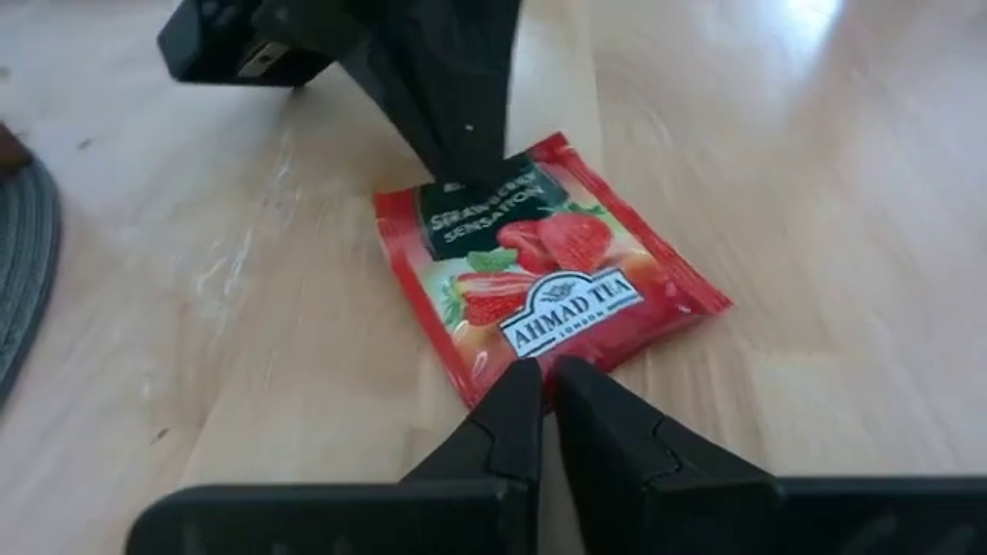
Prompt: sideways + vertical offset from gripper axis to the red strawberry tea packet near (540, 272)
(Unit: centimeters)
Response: left: 0.1 cm; up: 2.0 cm

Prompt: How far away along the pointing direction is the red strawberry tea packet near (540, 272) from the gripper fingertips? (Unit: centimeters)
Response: 0.7 cm

